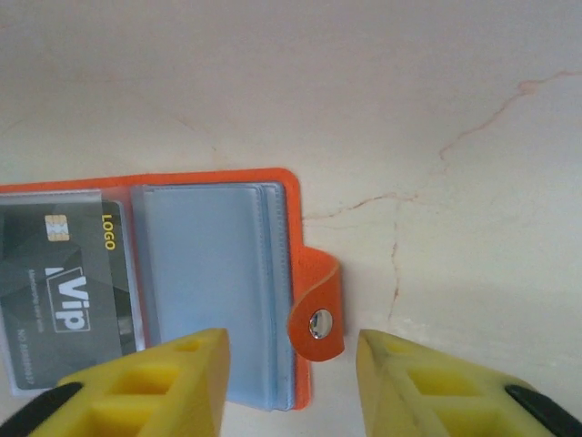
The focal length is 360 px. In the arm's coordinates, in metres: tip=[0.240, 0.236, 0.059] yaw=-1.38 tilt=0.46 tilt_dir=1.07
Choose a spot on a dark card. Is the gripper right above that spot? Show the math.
Dark card: pixel (64, 291)
Spot straight below the gripper: (325, 302)
Gap right in the image ≈ -0.117 m
Gap up in the image ≈ -0.010 m (measured in the arm's xy plane; from this camera angle, the point appears above the landing spot)
Image right, in the arm's axes = (cos(yaw), sin(yaw)) = (cos(-1.38), sin(-1.38)) = (0.190, -0.982)
Image up, in the arm's axes = (-sin(yaw), cos(yaw)) = (0.982, 0.190)
Move = gap right · image right + gap up · image up = -0.117 · (0.190, -0.982) + (-0.010) · (0.982, 0.190) = (-0.032, 0.113) m
New position = tip + move = (0.240, 0.236) + (-0.032, 0.113) = (0.208, 0.349) m
Distance to move = √((-0.032)² + 0.113²) = 0.117 m
Lined up (within 0.02 m)? 0.117 ≥ 0.02, so no
